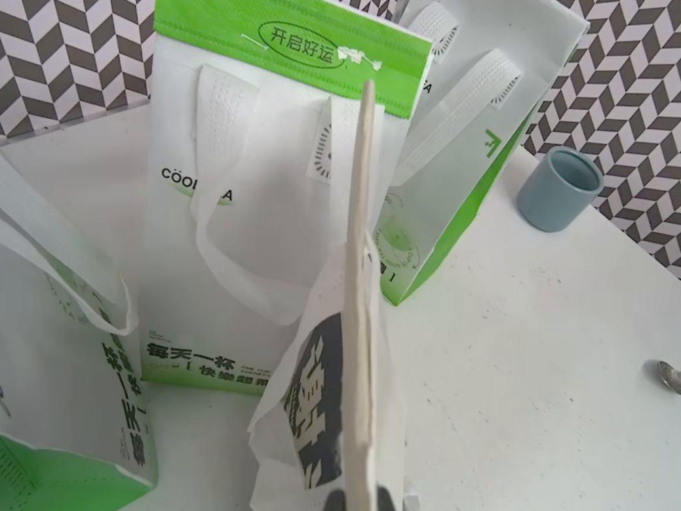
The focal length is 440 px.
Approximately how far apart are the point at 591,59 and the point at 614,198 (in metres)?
0.189

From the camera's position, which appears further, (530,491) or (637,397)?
(637,397)

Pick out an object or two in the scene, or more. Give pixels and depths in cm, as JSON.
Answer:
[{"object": "navy-and-white bag", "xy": [308, 395], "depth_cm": 14.2}, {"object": "cream receipt", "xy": [360, 307], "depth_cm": 9.5}]

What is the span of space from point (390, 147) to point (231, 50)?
0.274 feet

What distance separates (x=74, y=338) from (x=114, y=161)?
0.254 meters

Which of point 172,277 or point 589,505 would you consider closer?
point 172,277

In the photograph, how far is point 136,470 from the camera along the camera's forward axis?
0.253 meters

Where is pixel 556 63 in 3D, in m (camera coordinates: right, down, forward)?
(0.135, -0.112, 0.276)

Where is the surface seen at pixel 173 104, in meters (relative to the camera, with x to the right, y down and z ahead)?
(-0.073, -0.062, 0.193)

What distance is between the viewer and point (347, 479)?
0.077m

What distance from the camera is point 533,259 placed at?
52.2cm

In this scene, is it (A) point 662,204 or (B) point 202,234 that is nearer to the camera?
(B) point 202,234

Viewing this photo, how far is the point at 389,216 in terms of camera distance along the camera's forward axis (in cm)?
37.0

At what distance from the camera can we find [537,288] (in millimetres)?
497

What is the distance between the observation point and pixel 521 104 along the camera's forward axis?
29.4 centimetres

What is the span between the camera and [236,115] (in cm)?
18.8

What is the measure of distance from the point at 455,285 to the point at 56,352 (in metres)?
0.366

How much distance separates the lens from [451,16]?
11.84 inches
